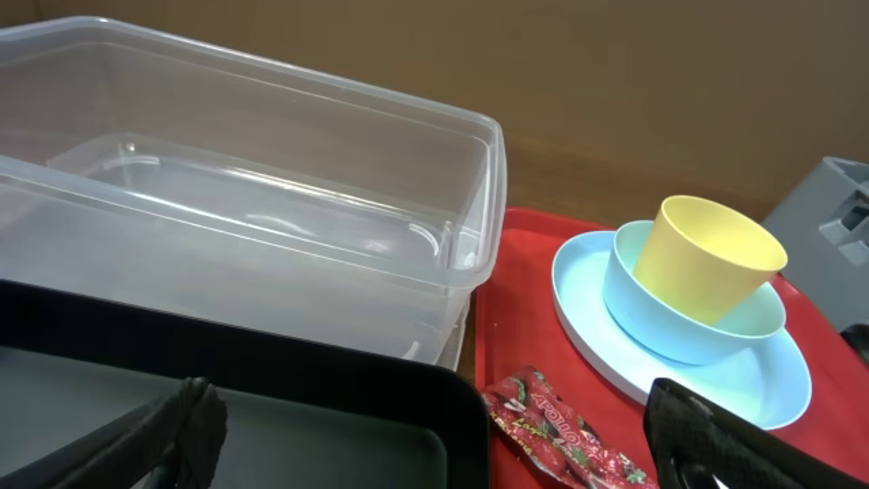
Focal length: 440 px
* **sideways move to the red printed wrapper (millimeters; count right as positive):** 58
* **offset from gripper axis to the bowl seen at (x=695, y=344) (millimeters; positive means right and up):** (169, -110)
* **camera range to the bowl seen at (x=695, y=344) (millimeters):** 283
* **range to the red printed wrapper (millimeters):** 241
